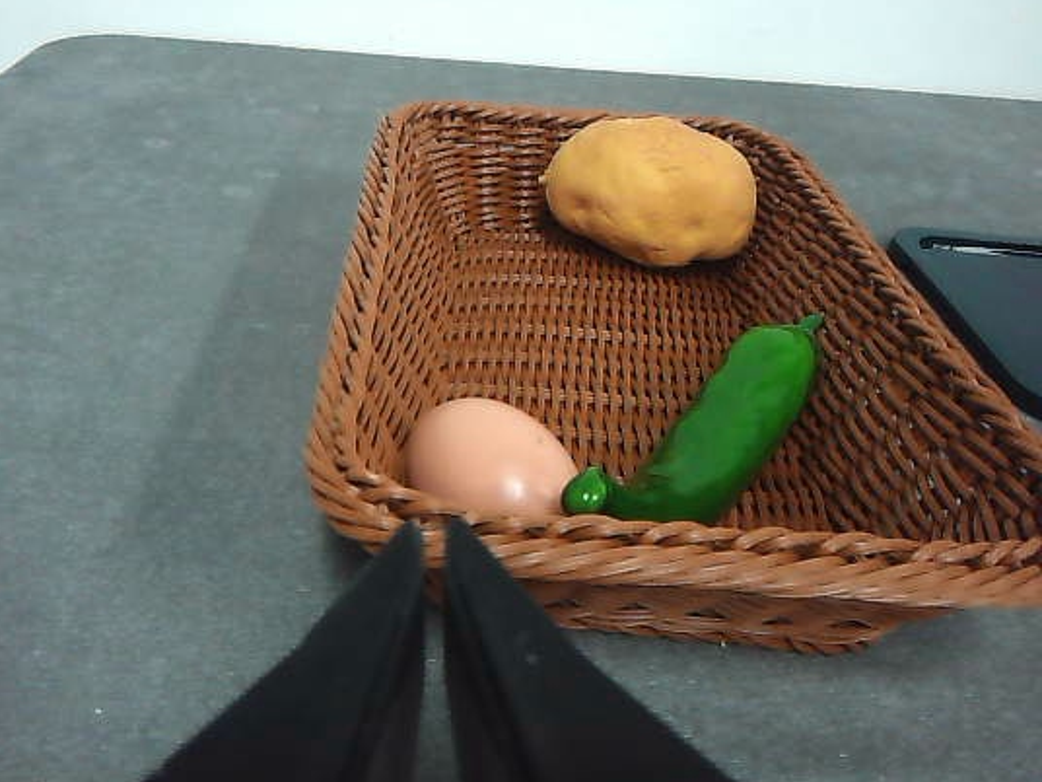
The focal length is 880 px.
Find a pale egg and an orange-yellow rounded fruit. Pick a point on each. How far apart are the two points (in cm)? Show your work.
Pale egg: pixel (488, 458), depth ≈ 24.4 cm
Orange-yellow rounded fruit: pixel (648, 187), depth ≈ 37.5 cm
Gap across the image ≈ 12.3 cm
Depth gap = 37.5 - 24.4 = 13.1 cm
Straight-line distance = √(gap across the image² + depth gap²) = √(12.3² + 13.1²) = 18.0 cm
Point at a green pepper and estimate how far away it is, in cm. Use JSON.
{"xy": [714, 432], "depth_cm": 27.2}
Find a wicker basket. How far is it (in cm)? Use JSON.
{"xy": [383, 255], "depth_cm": 30.7}
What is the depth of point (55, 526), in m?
0.272
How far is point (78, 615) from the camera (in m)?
0.246
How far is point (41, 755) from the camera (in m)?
0.213
